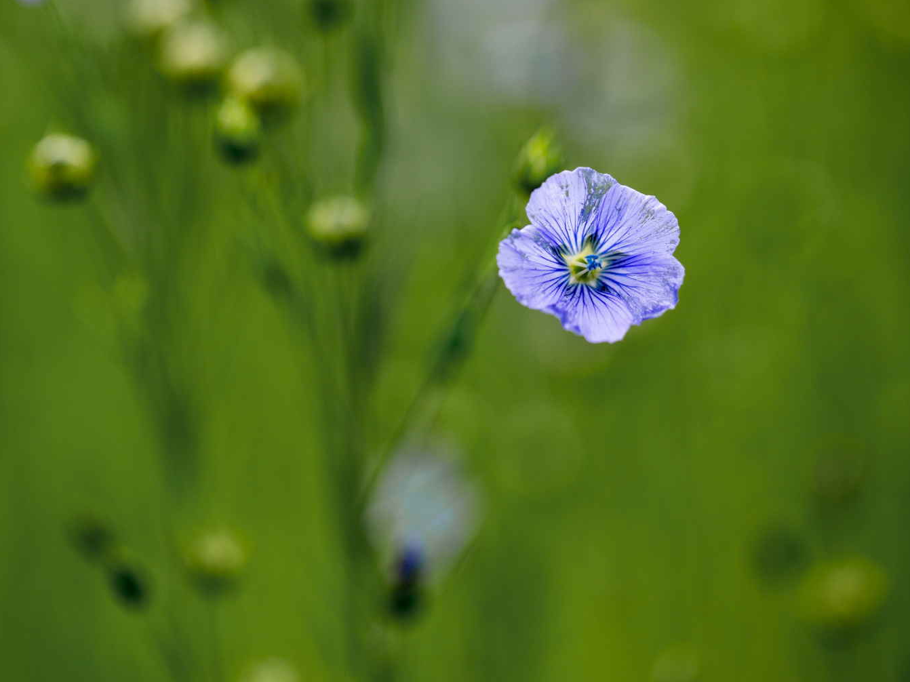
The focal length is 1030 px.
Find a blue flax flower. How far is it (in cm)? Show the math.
Pixel: (594, 255)
Edge pixels: (512, 231), (681, 281)
Span in pixels = sqrt((681 - 512)**2 + (281 - 231)**2) = 176 px
Actual span ~ 2.2 cm
Depth = focal length * actual span / span in pixels = 1030 * 2.2 / 176 = 12.9 cm
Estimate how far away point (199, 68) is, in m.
0.17
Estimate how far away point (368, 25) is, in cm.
14.4
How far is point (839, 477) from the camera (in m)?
0.19
